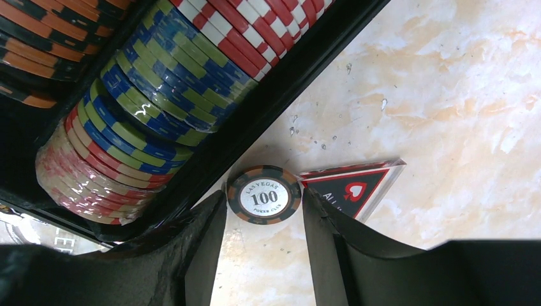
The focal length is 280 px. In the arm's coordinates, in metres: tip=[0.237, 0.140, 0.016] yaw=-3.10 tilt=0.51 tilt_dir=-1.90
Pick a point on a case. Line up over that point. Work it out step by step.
Case: at (255, 115)
Where the gripper would land: (263, 192)
Gap right in the picture: about -0.009 m
Gap up in the picture: about 0.050 m
Picture right, in the arm's axes = (cos(yaw), sin(yaw)) = (cos(-3.10), sin(-3.10)) = (-0.999, -0.042)
Picture up, in the arm's axes = (-sin(yaw), cos(yaw)) = (0.042, -0.999)
Move = gap right * picture right + gap up * picture up = -0.009 * (-0.999, -0.042) + 0.050 * (0.042, -0.999) = (0.011, -0.050) m
Goal = tip + move = (0.237, 0.140) + (0.011, -0.050) = (0.248, 0.090) m
Distance to move = sqrt(0.011^2 + (-0.050)^2) = 0.051 m
Already lined up (within 0.02 m)? 0.051 >= 0.02, so no
